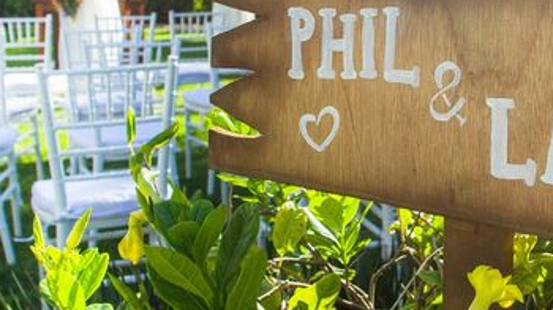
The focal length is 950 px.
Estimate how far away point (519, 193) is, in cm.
139.7
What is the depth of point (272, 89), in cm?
149.8
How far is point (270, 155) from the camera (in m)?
1.503
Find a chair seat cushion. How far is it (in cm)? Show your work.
Pixel: (87, 196)
Opposite edges: (32, 201), (133, 195)
Span in the image = √((133 − 32)² + (201 − 195)²) = 101 px
Physical span ≈ 32.9 cm
Depth = focal length × physical span ÷ span in the image = 950 × 32.9 ÷ 101 = 309.5 cm
